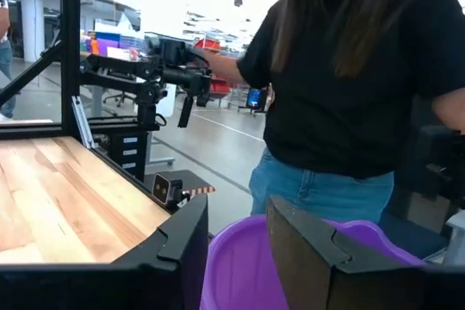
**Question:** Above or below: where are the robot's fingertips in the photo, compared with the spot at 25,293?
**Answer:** In the photo, the robot's fingertips are above the spot at 25,293.

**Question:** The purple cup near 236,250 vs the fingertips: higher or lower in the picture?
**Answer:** In the picture, the purple cup near 236,250 appears lower than the fingertips.

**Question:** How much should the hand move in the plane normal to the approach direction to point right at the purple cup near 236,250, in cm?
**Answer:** The gripper should go 0.7 centimeters to the right and 8.0 centimeters down.

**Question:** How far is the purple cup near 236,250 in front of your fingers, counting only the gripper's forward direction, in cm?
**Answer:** Looks like 7.5 centimeters.

